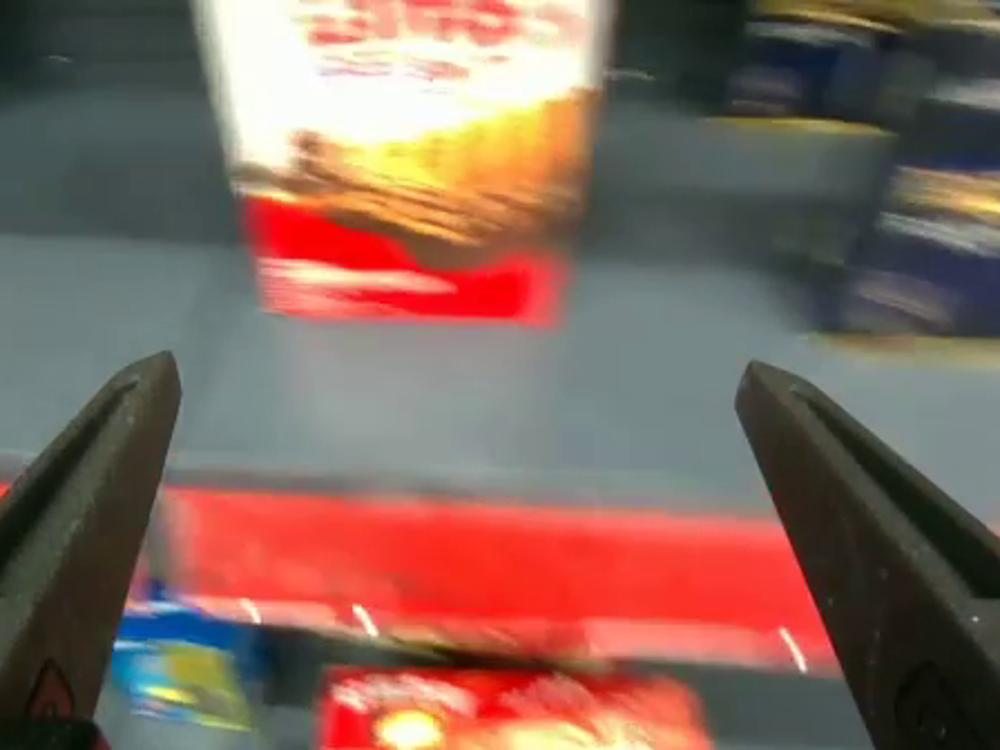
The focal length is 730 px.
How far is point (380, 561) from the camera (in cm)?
21.8
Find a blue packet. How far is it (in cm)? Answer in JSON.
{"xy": [184, 668], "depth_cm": 50.8}
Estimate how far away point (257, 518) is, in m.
0.218
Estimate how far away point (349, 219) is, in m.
0.243
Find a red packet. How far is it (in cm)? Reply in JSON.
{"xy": [516, 726], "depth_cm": 46.1}
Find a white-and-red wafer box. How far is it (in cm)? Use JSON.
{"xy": [405, 146], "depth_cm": 22.4}
